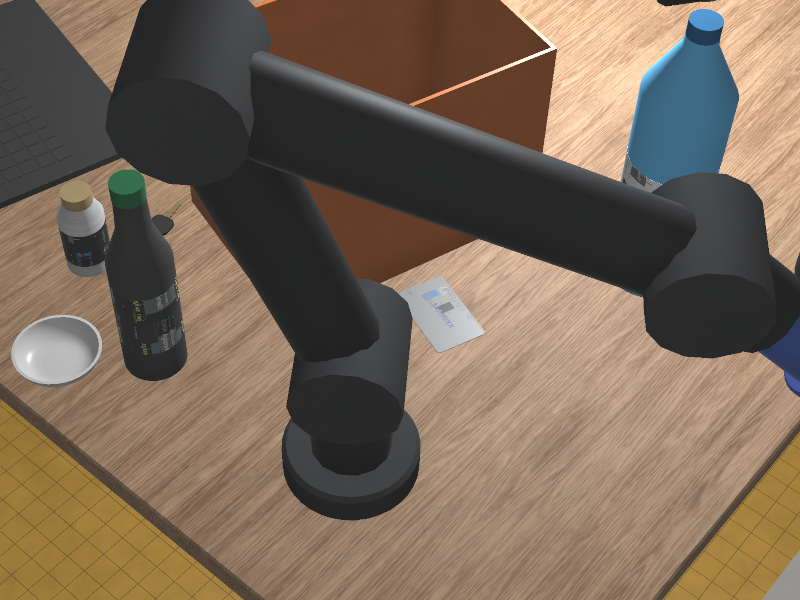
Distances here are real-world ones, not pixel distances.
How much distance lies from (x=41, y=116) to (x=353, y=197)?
0.44 m

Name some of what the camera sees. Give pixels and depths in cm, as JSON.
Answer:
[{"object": "card", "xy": [441, 314], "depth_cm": 136.7}]

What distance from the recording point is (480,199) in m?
0.94

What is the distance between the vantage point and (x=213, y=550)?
1.19m

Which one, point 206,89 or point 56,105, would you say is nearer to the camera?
point 206,89

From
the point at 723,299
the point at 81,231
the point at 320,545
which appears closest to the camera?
the point at 723,299

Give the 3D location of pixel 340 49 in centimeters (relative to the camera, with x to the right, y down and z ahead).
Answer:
(-6.1, -25.7, 142.6)

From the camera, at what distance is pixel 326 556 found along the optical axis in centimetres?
118.6

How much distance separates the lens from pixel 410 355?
52.47 inches

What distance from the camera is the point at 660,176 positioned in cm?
126.8

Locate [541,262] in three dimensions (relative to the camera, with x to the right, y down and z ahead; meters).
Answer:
(0.144, -0.038, 1.417)

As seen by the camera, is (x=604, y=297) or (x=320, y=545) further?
(x=604, y=297)

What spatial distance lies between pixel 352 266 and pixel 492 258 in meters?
0.16

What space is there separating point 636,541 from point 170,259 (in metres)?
0.47

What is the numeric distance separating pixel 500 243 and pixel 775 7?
0.89 meters

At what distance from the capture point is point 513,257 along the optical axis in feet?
4.66

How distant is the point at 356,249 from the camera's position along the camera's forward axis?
4.375ft

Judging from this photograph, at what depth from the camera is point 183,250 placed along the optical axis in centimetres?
141.5
